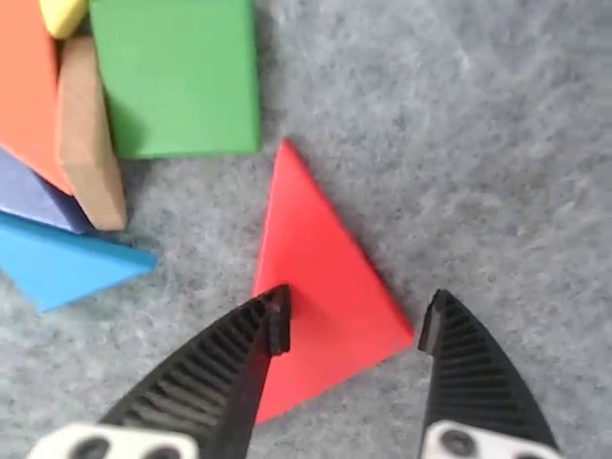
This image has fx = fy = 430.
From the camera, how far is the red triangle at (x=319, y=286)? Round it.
5 inches.
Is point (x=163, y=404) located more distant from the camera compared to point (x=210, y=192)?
No.
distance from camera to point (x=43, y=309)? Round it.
5 inches.
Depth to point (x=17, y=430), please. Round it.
6 inches.
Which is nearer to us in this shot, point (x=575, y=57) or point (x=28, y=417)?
Point (x=575, y=57).
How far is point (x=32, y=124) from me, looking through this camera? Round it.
4 inches.
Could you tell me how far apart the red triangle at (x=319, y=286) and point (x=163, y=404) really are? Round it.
2 inches.
